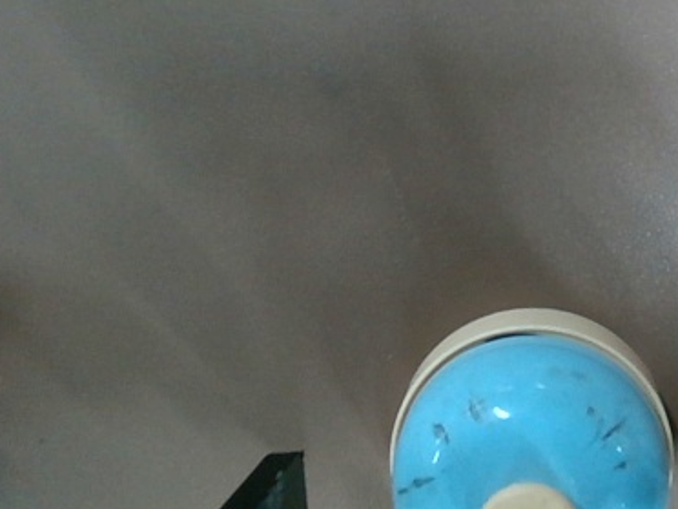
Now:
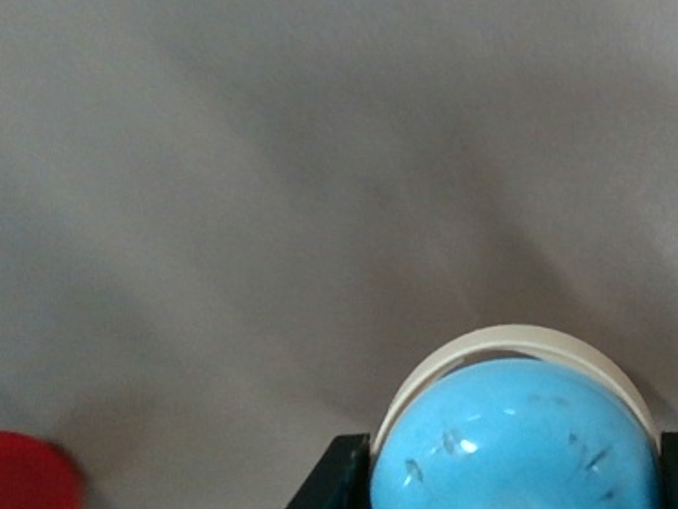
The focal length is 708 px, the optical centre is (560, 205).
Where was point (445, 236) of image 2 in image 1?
[397, 149]
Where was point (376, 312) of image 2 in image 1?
[307, 224]
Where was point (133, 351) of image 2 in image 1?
[12, 233]
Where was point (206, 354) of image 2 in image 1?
[101, 248]
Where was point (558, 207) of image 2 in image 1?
[526, 134]
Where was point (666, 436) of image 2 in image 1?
on the gripper
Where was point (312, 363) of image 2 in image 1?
[225, 272]
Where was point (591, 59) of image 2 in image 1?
out of view
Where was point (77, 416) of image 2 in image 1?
out of view
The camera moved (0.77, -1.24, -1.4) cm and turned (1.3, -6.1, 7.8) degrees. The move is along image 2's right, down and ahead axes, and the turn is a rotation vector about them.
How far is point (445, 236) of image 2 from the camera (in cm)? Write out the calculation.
In image 1: (397, 149)
Lens distortion: small
With the camera's turn undone = (397, 149) rotated by (-1.3, 6.1, -7.8) degrees = (470, 183)
Disparity in y = 183 − 236 = -53 px
Pixels from centre = 183 − 205 = -22 px
Depth = (focal length × move down − pixels from centre × move ahead) ÷ disparity = (708 × (-1.24) − (-22) × (-1.4)) ÷ (-53) = (-877.92 − 30.8) ÷ (-53) = -908.72 ÷ (-53) = 17.1 cm
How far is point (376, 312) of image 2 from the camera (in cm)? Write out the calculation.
In image 1: (307, 224)
Lens distortion: small
With the camera's turn undone = (307, 224) rotated by (-1.3, 6.1, -7.8) degrees = (394, 267)
Disparity in y = 267 − 312 = -45 px
Pixels from centre = 267 − 205 = 62 px
Depth = (focal length × move down − pixels from centre × move ahead) ÷ disparity = (708 × (-1.24) − 62 × (-1.4)) ÷ (-45) = (-877.92 − (-86.8)) ÷ (-45) = -791.12 ÷ (-45) = 17.6 cm
